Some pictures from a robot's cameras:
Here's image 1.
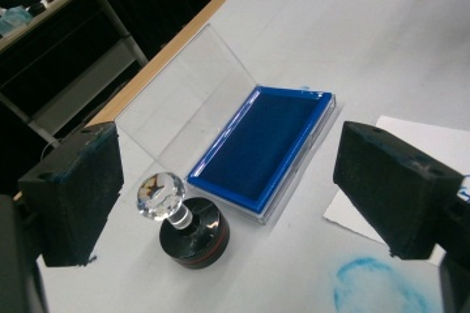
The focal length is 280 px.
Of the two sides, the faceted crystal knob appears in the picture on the left.
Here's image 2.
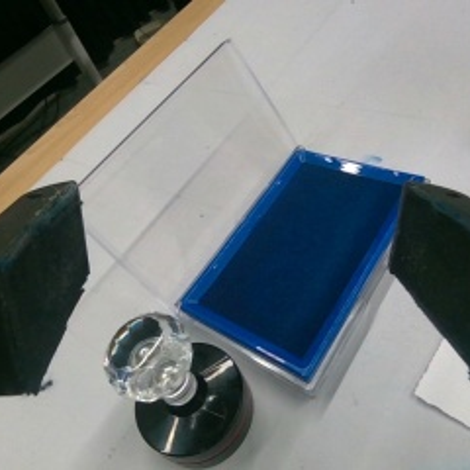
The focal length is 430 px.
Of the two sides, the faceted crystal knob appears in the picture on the left.
